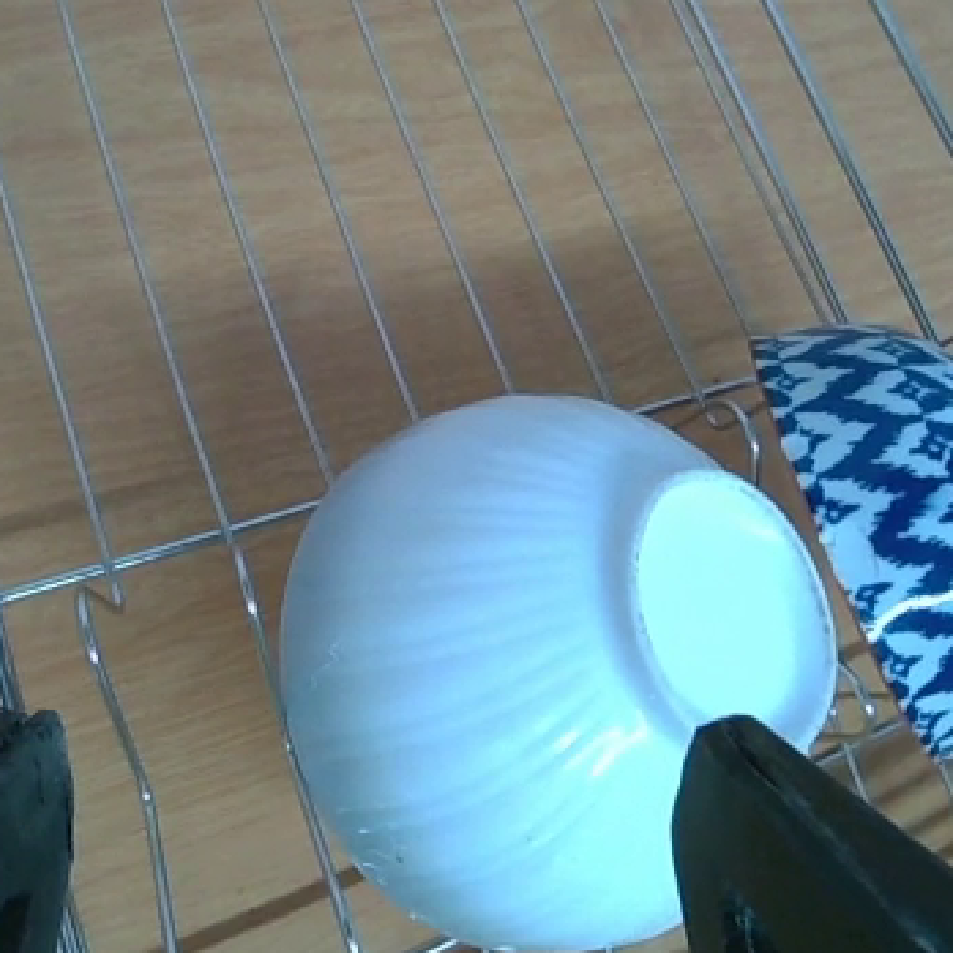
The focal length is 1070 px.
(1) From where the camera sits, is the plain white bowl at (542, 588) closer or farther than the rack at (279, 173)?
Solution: Closer
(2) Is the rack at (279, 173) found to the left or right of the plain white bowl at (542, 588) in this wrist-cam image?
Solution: Left
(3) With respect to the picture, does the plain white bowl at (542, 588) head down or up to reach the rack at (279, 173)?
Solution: Up
